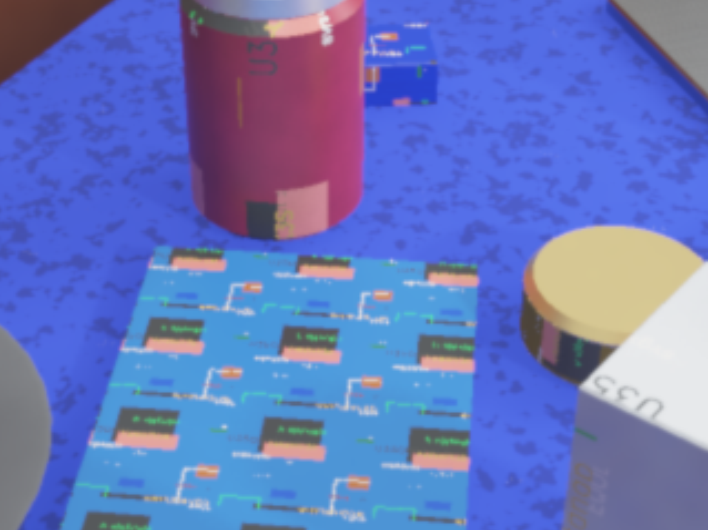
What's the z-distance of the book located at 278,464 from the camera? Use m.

The book located at 278,464 sits about 0.611 m away.

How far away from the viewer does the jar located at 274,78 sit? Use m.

Approximately 0.692 m.

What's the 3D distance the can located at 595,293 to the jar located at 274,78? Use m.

Straight line: 0.172 m.

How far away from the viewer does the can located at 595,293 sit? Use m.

It's 0.664 m away.

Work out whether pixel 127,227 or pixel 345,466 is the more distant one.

The farther one is pixel 127,227.

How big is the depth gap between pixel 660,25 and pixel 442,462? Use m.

Depth difference is 0.296 m.

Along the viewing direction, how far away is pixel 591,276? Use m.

Its depth is about 0.674 m.

